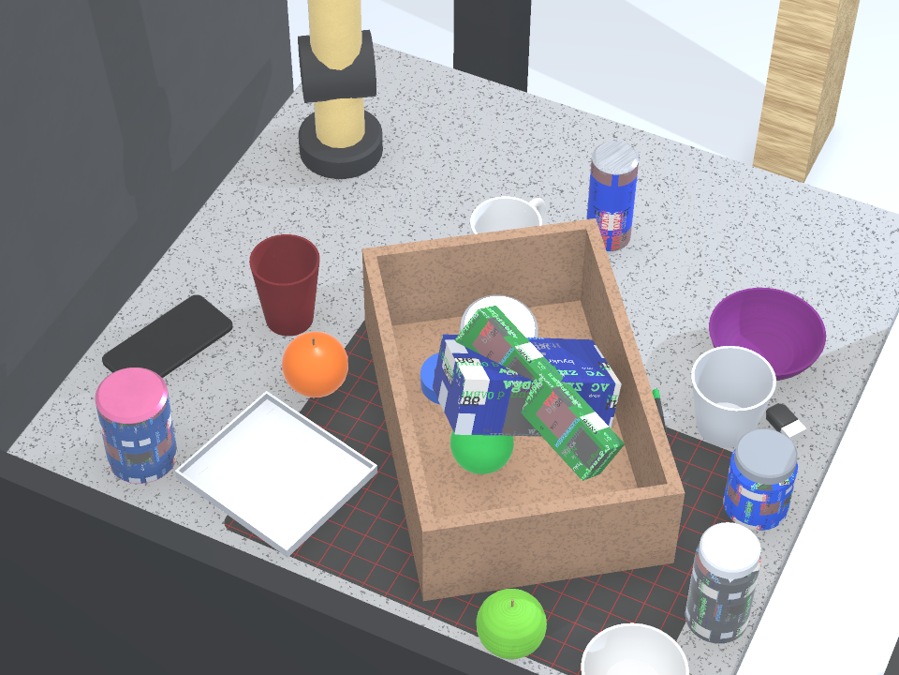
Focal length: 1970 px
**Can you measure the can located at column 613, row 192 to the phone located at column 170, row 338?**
0.52 m

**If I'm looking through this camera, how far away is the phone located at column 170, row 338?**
2.20 m

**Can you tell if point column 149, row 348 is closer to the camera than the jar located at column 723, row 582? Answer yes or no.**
no

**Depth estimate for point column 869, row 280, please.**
2.28 m

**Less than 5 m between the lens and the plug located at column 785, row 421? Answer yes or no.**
yes

